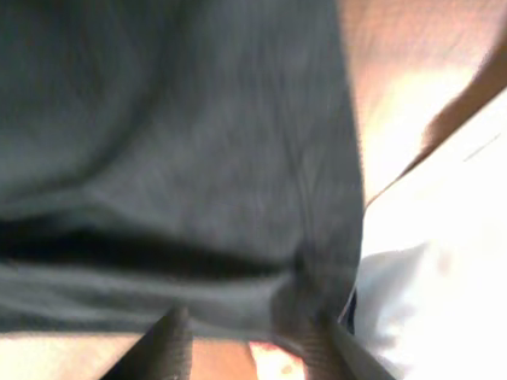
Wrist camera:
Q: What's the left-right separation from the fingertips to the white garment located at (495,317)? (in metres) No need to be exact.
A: right: 0.10
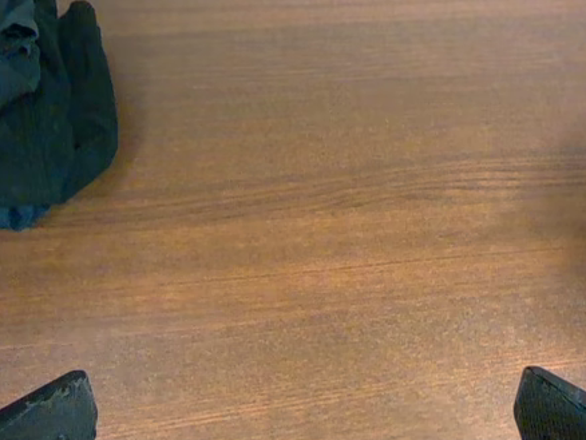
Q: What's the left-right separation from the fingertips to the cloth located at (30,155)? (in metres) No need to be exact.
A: left: 0.23
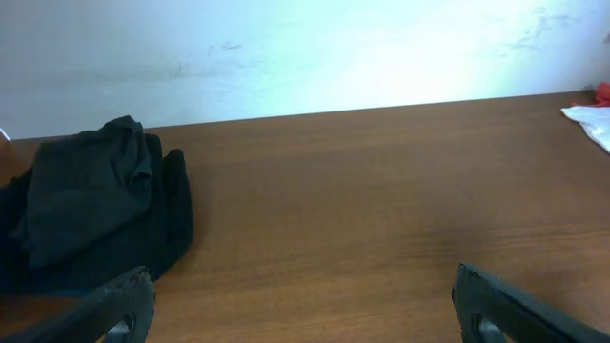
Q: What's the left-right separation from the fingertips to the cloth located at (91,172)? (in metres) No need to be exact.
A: left: 0.29
